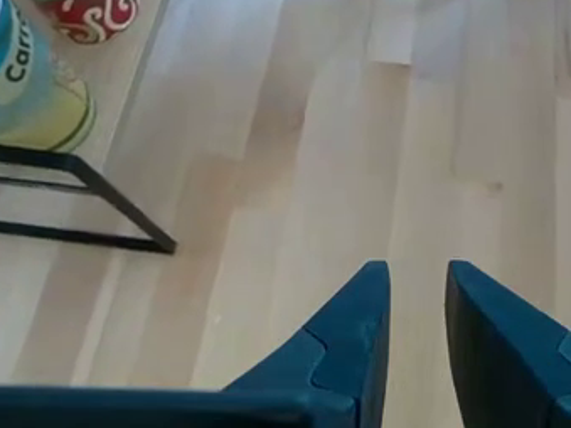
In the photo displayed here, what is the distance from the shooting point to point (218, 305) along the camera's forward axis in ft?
1.529

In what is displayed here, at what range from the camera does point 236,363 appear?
448 millimetres

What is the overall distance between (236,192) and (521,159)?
0.261 meters

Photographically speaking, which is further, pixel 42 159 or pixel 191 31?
pixel 191 31

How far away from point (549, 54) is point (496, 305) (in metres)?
0.516

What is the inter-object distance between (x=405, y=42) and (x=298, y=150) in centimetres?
15.8

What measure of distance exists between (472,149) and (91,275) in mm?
351

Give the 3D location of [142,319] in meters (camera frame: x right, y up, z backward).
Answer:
(-0.115, -0.086, -0.471)

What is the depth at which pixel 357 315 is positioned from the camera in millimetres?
78

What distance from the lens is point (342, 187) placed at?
487 mm

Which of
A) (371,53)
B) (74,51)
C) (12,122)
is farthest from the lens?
(371,53)

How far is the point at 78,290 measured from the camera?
48.8cm

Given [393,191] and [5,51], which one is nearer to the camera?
[5,51]

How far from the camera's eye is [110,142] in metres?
0.361

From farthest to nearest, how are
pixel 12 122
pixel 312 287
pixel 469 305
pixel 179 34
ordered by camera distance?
pixel 179 34 > pixel 312 287 > pixel 12 122 > pixel 469 305

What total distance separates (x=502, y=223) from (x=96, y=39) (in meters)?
0.347

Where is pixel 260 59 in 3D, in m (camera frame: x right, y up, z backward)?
(-0.024, 0.154, -0.547)

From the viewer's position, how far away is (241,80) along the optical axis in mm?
540

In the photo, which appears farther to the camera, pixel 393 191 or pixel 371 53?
pixel 371 53

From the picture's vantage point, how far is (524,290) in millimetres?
433

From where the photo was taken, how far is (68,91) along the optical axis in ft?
1.114

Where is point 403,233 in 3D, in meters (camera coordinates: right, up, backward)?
(0.103, -0.017, -0.465)

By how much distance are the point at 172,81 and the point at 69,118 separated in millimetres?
217
